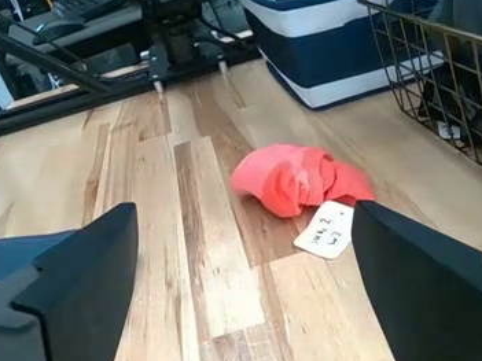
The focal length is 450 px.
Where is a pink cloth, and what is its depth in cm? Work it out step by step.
Position in the image: (298, 180)
Edges: (237, 191), (350, 164)
Apparent size = √((350 − 237)² + (191 − 164)²) = 116 px
Real size ≈ 9.4 cm
Depth = focal length × real size / apparent size = 450 × 9.4 / 116 = 36.5 cm
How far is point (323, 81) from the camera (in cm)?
48.3
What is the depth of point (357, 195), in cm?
34.1
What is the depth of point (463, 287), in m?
0.066
